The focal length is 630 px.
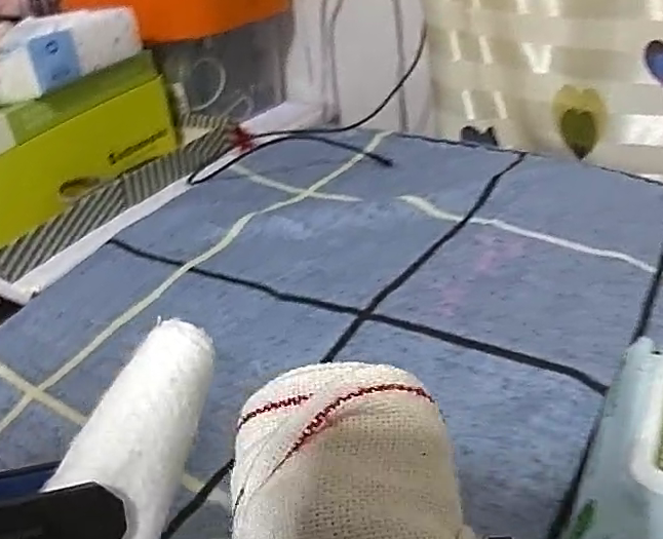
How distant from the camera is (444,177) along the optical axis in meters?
0.584

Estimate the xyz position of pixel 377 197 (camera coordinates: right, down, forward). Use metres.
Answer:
(0.040, -0.064, 0.560)

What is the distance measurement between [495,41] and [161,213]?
0.378 meters

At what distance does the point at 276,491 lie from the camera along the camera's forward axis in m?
0.104

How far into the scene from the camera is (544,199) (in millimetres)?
532

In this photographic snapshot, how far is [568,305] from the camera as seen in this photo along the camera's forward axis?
1.313ft

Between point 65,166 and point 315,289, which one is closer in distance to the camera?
point 315,289

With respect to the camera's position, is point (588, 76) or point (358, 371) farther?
point (588, 76)

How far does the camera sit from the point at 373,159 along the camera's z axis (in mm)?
637

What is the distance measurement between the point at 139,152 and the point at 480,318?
483 mm

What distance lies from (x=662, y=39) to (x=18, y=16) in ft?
2.919

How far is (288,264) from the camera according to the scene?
1.577 feet

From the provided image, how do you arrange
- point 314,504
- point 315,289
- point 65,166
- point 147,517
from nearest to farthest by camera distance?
point 314,504
point 147,517
point 315,289
point 65,166

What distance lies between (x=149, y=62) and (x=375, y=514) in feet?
2.293

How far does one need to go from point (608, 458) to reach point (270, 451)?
187 mm

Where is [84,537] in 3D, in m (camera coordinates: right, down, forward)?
(-0.059, 0.061, 0.131)

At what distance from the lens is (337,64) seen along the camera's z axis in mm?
836

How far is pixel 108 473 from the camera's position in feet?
0.486

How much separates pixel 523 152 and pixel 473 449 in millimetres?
403

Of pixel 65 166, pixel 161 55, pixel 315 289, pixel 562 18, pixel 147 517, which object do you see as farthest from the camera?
pixel 161 55

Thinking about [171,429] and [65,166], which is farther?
[65,166]

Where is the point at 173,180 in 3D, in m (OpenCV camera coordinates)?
(-0.171, -0.101, 0.675)

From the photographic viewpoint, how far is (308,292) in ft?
1.458
